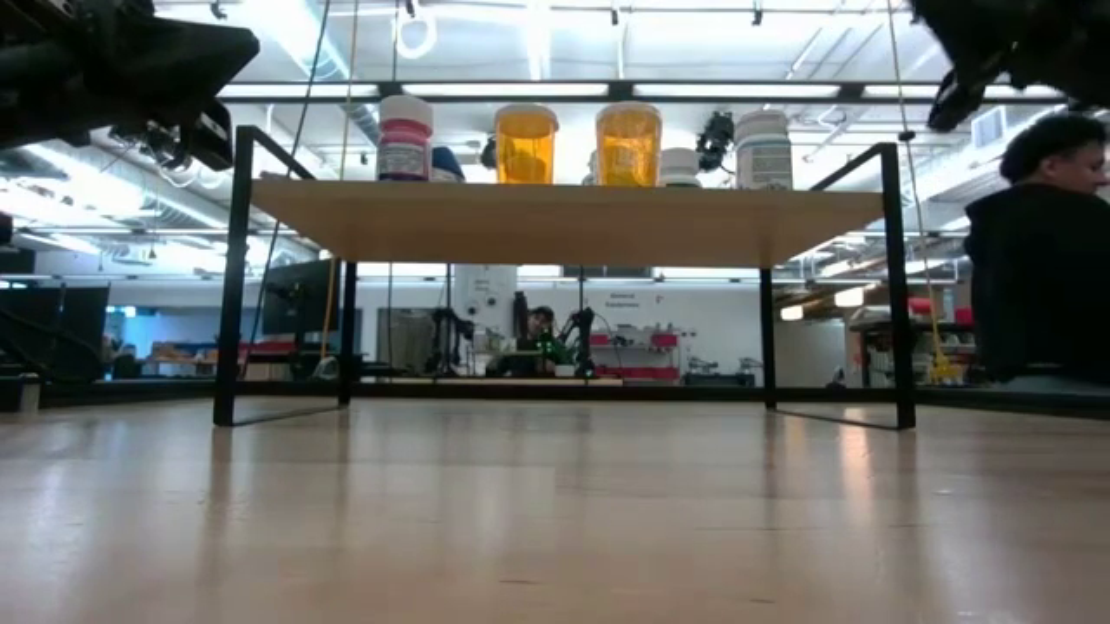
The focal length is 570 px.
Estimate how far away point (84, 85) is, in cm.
34.3
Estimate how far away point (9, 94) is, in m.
0.35
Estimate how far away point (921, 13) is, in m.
0.40
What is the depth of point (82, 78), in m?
0.34
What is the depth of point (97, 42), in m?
0.33
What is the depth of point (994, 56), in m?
0.40
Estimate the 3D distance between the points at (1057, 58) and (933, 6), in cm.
8.3
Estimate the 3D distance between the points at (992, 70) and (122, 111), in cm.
60.5
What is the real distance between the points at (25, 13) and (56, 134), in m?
0.11
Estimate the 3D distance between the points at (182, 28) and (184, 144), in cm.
9.4
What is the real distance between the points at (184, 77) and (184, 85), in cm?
0.7
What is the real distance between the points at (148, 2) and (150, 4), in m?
0.001
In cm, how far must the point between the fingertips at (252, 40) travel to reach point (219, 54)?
2.3
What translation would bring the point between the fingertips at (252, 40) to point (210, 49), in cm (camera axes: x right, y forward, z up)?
-1.9, -1.4, -1.2
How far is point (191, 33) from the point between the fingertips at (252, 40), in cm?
3.4
